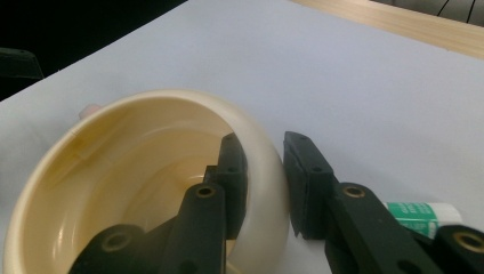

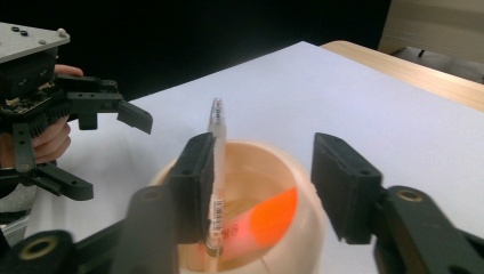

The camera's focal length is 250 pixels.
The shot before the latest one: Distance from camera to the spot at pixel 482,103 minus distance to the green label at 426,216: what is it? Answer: 2.9 in
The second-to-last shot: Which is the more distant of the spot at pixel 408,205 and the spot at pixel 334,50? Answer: The spot at pixel 334,50
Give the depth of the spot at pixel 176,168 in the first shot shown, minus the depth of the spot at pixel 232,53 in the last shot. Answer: -26.0 in
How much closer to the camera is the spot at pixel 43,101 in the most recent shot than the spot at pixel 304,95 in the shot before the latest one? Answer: 2.1 in
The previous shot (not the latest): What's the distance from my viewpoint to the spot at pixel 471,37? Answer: 12.4 in
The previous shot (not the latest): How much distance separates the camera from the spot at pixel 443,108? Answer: 9.1 in
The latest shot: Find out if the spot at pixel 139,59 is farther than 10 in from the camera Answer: Yes
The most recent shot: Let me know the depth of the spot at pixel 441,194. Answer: 8.4 in
